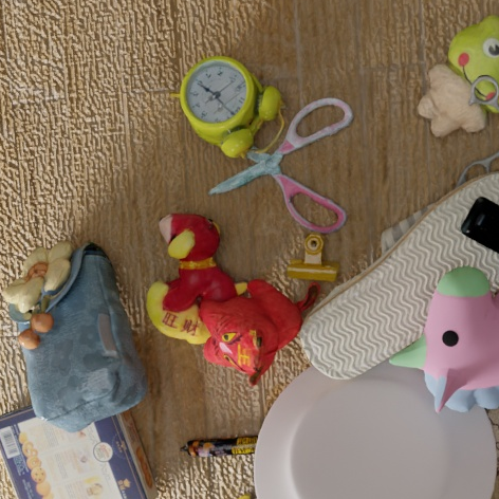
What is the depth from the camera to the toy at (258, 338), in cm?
97.2
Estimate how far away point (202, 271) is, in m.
0.969
